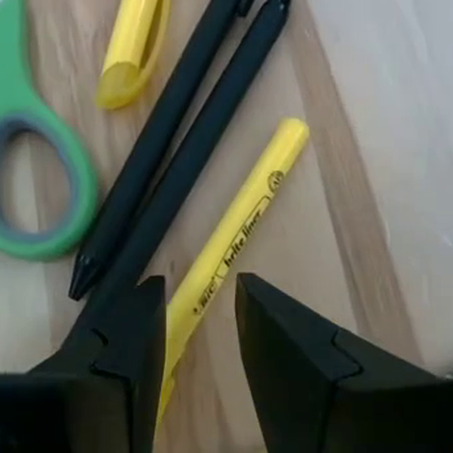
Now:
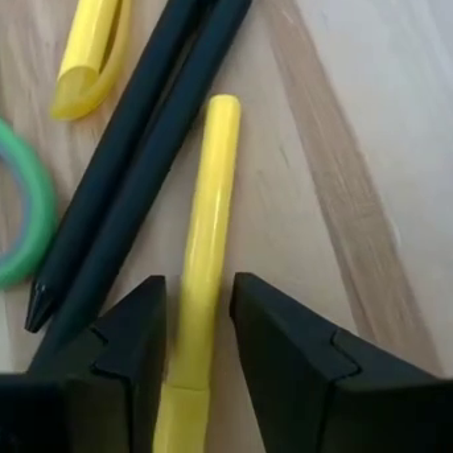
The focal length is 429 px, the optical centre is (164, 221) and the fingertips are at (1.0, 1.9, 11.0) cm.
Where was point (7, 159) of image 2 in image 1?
[54, 142]
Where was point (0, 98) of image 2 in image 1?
[40, 81]
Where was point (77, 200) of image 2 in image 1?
[118, 186]
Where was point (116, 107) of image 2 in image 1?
[156, 103]
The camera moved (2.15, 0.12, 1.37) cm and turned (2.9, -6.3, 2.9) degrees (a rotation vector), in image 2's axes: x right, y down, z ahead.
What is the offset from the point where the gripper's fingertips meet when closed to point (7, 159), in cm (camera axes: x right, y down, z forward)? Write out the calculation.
Same point in image 1: (54, 142)
Lens distortion: small
Corrected for the turn = (54, 142) rotated by (-2.9, 6.3, -2.9) degrees = (101, 170)
Shift in x = 101 − 7 = 94 px
Pixels from centre = 101 − 164 = -63 px
Depth = (focal length × move right − pixels from centre × move ahead) / shift = (429 × 2.15 − (-63) × 1.37) / 94 = (922.35 − (-86.31)) / 94 = 1008.66 / 94 = 10.7 cm
Right of the camera = (x − centre x) × depth / focal length = (7 − 164) × 10.7 / 429 = -3.9 cm
Down from the camera = (y − centre y) × depth / focal length = (159 − 221) × 10.7 / 429 = -1.5 cm
Offset = (right, down, depth) − fingertips = (-3.9, -1.5, 10.7) − (1.0, 1.9, 11.0) = (-4.9, -3.4, -0.3) cm
Between the fingers? no
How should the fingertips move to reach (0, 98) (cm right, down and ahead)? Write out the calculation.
Same point in image 1: (40, 81)
Lens distortion: small
Corrected for the turn = (40, 81) rotated by (-2.9, 6.3, -2.9) degrees = (85, 113)
Shift in x = 85 − 0 = 85 px
Pixels from centre = 85 − 164 = -79 px
Depth = (focal length × move right − pixels from centre × move ahead) / shift = (429 × 2.15 − (-79) × 1.37) / 85 = (922.35 − (-108.23)) / 85 = 1030.58 / 85 = 12.1 cm
Right of the camera = (x − centre x) × depth / focal length = (0 − 164) × 12.1 / 429 = -4.6 cm
Down from the camera = (y − centre y) × depth / focal length = (98 − 221) × 12.1 / 429 = -3.5 cm
Offset = (right, down, depth) − fingertips = (-4.6, -3.5, 12.1) − (1.0, 1.9, 11.0) = (-5.6, -5.4, 1.1) cm
Between the fingers? no
